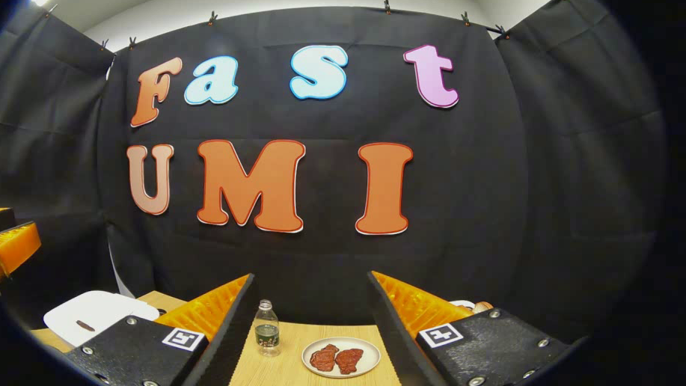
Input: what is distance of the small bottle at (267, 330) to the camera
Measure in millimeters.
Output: The small bottle at (267, 330) appears at a camera distance of 454 millimeters.
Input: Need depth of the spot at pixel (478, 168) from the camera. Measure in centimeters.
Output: Seen from the camera, the spot at pixel (478, 168) lies at a depth of 69.4 centimeters.
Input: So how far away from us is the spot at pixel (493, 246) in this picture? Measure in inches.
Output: The estimated depth of the spot at pixel (493, 246) from the camera is 27.8 inches.
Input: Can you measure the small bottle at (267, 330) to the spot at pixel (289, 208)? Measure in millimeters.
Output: The spot at pixel (289, 208) lies at a distance from the small bottle at (267, 330) of about 388 millimeters.
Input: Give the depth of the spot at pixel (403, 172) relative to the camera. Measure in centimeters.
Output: The depth of the spot at pixel (403, 172) is 68.8 centimeters.
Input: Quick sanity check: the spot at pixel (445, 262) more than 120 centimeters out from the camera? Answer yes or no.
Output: no
